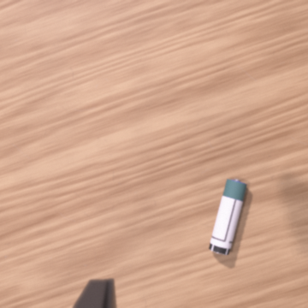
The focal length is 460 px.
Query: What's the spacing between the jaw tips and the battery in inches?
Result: 7.9
